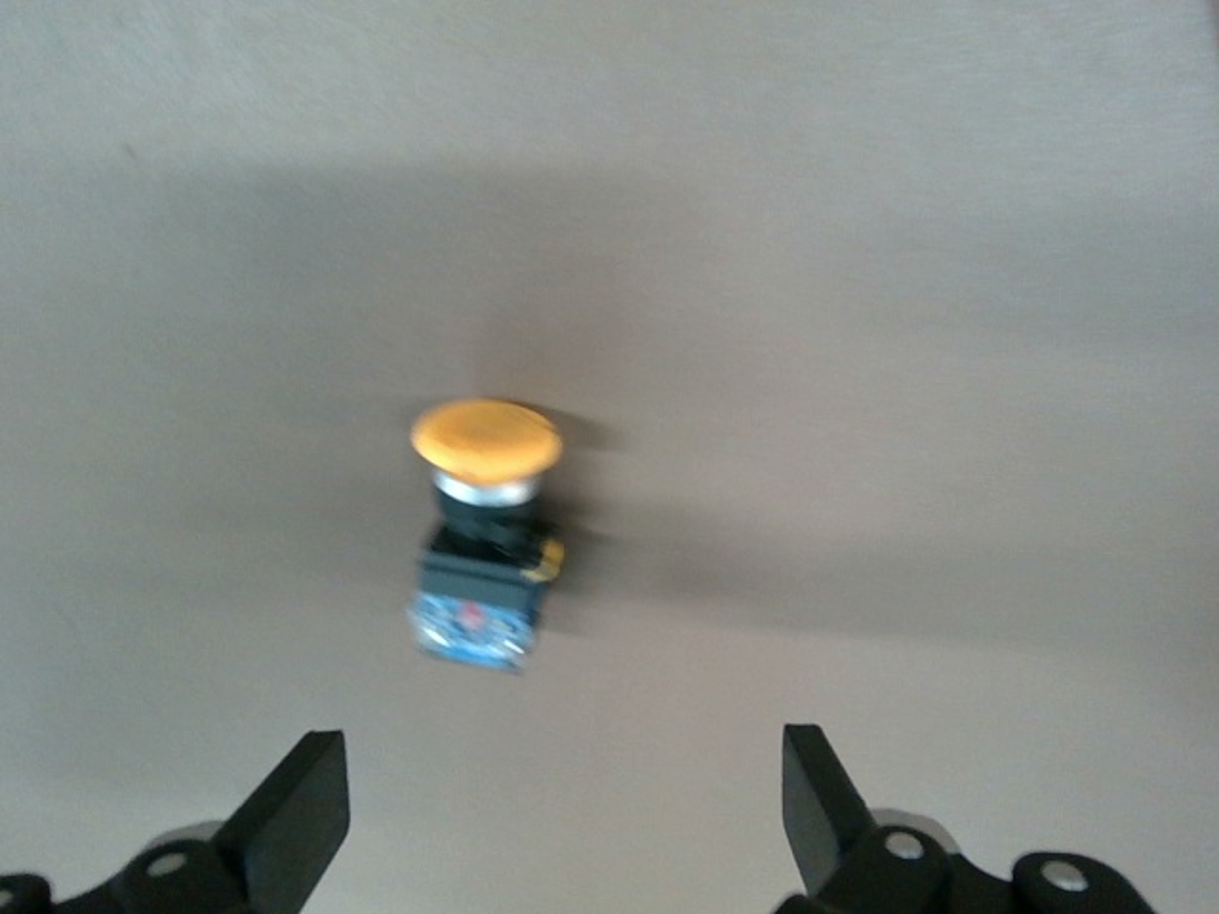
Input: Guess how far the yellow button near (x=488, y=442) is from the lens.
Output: Approx. 20.0 cm
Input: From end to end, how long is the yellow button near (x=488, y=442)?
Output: Approx. 4.1 cm
